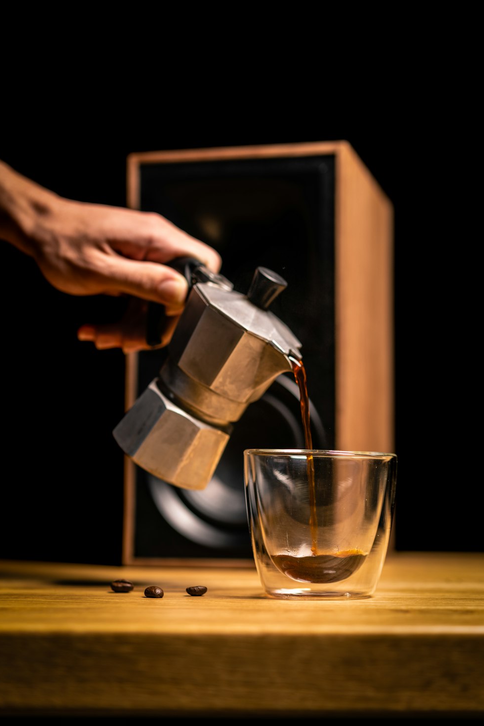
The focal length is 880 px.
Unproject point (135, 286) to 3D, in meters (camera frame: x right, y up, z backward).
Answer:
(-0.10, 0.07, -0.83)

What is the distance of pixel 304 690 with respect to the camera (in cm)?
44

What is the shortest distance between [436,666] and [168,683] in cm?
13

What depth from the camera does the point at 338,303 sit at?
38.7 inches

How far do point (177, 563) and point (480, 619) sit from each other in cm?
56

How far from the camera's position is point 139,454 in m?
0.71

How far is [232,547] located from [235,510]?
4 centimetres

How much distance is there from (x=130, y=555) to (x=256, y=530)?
0.41 meters

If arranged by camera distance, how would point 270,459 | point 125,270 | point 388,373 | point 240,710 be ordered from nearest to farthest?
point 240,710, point 270,459, point 125,270, point 388,373

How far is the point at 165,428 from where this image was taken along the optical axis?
2.32ft

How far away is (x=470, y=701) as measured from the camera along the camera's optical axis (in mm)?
441

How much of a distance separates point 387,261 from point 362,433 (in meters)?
0.37

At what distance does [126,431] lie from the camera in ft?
2.38

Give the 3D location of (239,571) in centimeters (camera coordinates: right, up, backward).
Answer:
(0, -23, -97)

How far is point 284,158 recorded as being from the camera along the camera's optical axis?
102 centimetres

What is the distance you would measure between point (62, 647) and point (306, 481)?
0.77ft

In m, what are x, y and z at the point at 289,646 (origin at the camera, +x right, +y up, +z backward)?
(0.02, -0.14, -0.44)

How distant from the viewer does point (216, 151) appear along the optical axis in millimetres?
1047

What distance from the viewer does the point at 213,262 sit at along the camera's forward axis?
90cm

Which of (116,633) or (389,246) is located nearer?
(116,633)

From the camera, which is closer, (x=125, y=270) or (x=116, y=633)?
(x=116, y=633)

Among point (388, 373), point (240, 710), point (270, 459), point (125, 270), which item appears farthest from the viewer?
point (388, 373)
